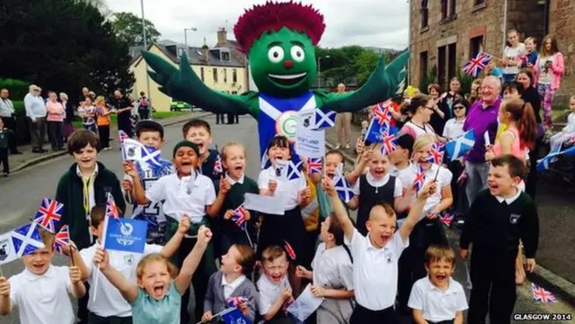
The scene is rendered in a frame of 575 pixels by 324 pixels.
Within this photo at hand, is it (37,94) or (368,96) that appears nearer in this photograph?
(368,96)

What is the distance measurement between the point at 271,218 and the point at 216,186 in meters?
0.53

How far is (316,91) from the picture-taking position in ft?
18.5

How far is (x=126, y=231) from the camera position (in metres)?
2.97

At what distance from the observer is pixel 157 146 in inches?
172

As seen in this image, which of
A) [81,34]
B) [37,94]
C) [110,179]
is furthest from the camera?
[81,34]

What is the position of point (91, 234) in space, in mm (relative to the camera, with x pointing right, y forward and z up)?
(-1522, 3873, -561)

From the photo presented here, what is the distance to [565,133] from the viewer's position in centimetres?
709

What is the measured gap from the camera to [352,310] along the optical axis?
3.63m

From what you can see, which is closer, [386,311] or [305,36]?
[386,311]

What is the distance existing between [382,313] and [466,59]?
51.5ft

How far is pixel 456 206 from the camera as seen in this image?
6930 millimetres

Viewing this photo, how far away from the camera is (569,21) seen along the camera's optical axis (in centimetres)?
1143

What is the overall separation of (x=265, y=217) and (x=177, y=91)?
1.88 meters

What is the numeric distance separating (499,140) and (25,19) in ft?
65.5

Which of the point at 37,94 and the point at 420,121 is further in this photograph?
the point at 37,94

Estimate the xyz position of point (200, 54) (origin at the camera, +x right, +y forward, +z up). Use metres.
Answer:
(-10.97, 63.19, 13.58)

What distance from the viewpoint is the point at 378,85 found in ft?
17.7

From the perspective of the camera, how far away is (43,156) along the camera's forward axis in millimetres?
12977

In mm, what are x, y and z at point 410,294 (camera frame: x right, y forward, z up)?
(949, 3865, -1026)

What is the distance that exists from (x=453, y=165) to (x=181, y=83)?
391 cm

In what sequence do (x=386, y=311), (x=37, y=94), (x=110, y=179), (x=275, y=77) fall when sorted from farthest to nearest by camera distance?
(x=37, y=94), (x=275, y=77), (x=110, y=179), (x=386, y=311)

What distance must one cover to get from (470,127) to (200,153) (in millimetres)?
3239
